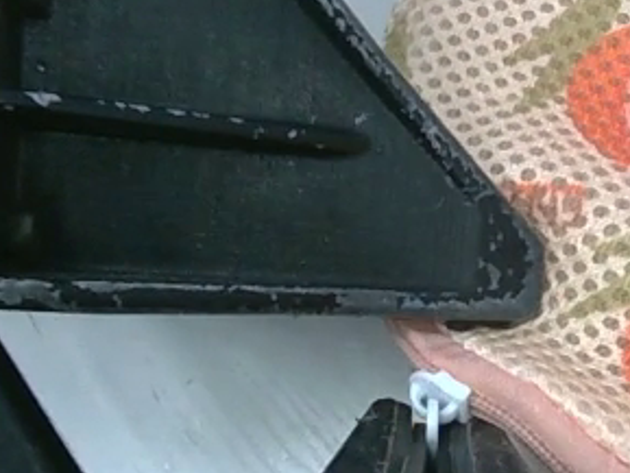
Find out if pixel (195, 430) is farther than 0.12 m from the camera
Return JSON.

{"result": true}

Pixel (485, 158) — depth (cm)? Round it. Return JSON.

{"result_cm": 15}

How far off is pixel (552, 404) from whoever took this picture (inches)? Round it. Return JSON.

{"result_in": 5}

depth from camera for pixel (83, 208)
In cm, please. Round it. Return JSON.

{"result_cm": 13}

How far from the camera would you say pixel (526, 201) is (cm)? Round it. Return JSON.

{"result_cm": 15}

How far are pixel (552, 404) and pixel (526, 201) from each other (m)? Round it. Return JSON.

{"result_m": 0.03}

